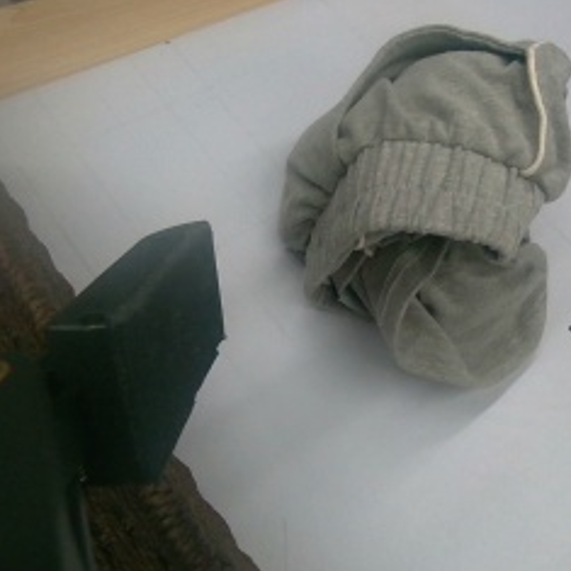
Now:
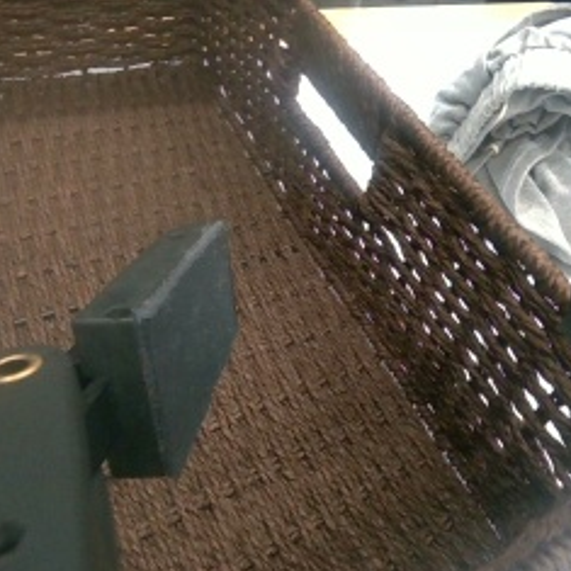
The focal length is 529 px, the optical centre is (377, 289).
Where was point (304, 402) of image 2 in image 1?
out of view
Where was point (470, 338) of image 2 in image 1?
out of view
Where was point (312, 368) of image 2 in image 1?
out of view
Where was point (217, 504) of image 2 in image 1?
out of view
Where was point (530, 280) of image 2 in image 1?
out of view
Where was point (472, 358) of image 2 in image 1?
out of view
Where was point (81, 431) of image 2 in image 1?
on the gripper
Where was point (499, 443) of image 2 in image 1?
out of view
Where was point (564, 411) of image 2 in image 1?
out of view
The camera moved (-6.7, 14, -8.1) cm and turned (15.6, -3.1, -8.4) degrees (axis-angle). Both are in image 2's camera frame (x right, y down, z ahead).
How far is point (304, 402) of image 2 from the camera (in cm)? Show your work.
In image 1: out of view, so can't triangulate
Depth by eye ≈ 23.8 cm
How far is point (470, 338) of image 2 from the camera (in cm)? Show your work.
In image 1: out of view, so can't triangulate
Depth by eye ≈ 19.5 cm
